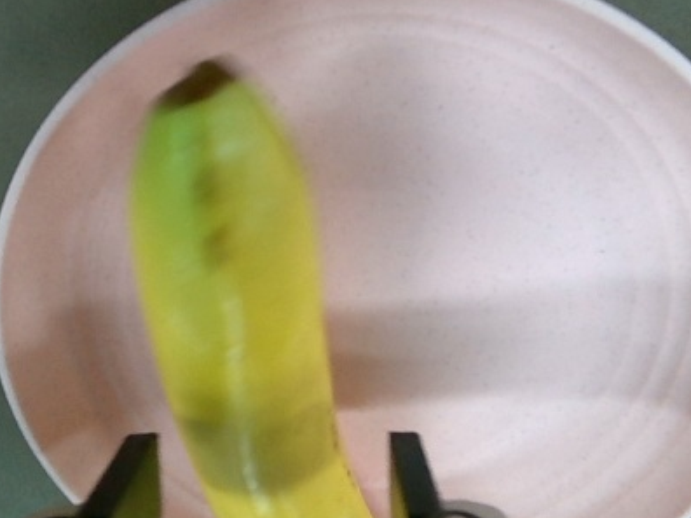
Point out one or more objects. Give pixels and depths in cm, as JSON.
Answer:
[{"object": "banana", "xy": [234, 304], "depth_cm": 12.6}, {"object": "pink plate", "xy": [540, 269], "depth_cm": 18.1}]

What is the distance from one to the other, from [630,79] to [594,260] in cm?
4.9

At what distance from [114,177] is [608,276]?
13.0cm

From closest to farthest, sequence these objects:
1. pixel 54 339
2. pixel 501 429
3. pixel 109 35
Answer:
pixel 109 35, pixel 54 339, pixel 501 429

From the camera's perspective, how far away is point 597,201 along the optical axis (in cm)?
17.1

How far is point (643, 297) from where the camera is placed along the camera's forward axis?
0.592 ft

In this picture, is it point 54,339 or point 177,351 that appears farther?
point 54,339

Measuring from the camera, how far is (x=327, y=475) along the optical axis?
145 mm

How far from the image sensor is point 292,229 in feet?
0.43

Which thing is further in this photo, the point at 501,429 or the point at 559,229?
the point at 501,429

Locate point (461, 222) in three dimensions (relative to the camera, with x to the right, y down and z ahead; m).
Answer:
(0.030, -0.010, 0.176)

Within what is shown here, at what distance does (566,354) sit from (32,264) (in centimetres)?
14.6

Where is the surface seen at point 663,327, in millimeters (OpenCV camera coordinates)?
(84, 18, 182)

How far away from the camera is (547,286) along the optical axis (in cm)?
18.3

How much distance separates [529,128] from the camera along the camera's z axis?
0.16 meters

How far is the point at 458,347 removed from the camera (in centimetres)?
19.3

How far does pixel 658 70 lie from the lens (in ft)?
0.48
